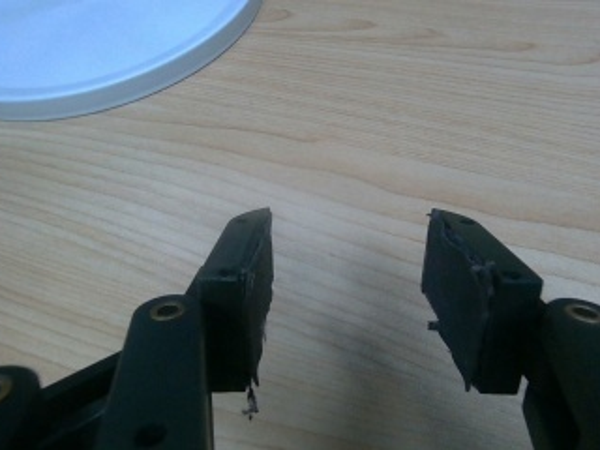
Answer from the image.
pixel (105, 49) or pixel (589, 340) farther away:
Pixel (105, 49)
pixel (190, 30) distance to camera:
21.9 cm
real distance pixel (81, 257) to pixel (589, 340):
16.1 cm
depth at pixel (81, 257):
15.8 cm
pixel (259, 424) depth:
12.1 cm
